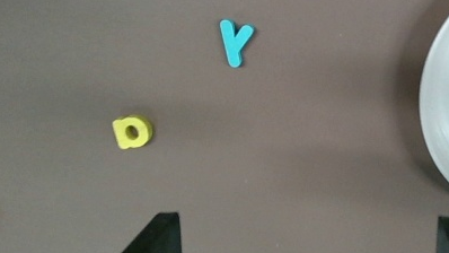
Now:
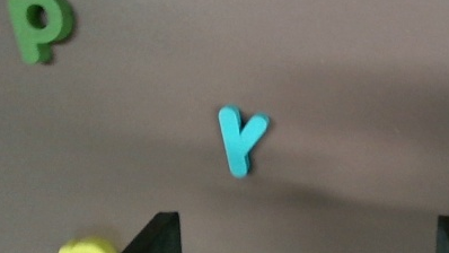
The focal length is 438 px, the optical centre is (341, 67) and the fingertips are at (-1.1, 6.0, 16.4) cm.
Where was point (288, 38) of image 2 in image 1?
out of view
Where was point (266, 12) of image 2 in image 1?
out of view
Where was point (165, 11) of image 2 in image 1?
out of view
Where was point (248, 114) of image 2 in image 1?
[239, 25]
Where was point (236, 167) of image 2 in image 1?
[232, 60]
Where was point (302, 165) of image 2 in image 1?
[277, 58]
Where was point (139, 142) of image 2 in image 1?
[166, 45]
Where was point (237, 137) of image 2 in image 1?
[233, 40]
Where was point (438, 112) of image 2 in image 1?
[367, 22]
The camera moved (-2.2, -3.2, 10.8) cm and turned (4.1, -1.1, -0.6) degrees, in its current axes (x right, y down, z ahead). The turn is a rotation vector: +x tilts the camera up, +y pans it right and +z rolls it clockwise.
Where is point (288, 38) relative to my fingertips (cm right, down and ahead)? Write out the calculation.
Same point in image 1: out of view, so can't triangulate
Depth ≈ 21.0 cm
Right of the camera = (x - centre x) * depth / focal length = (288 - 341) * 21.0 / 438 = -2.5 cm
Down from the camera = (y - centre y) * depth / focal length = (38 - 67) * 21.0 / 438 = -1.4 cm
Offset = (right, down, depth) - fingertips = (-2.5, -1.4, 21.0) - (-1.1, 6.0, 16.4) = (-1.4, -7.4, 4.6) cm
Between the fingers? no
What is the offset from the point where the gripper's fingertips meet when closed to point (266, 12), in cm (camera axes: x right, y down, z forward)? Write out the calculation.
Same point in image 1: out of view, so can't triangulate
Depth ≈ 20.8 cm
Right of the camera = (x - centre x) * depth / focal length = (266 - 341) * 20.8 / 438 = -3.6 cm
Down from the camera = (y - centre y) * depth / focal length = (12 - 67) * 20.8 / 438 = -2.6 cm
Offset = (right, down, depth) - fingertips = (-3.6, -2.6, 20.8) - (-1.1, 6.0, 16.4) = (-2.5, -8.6, 4.4) cm
Between the fingers? no
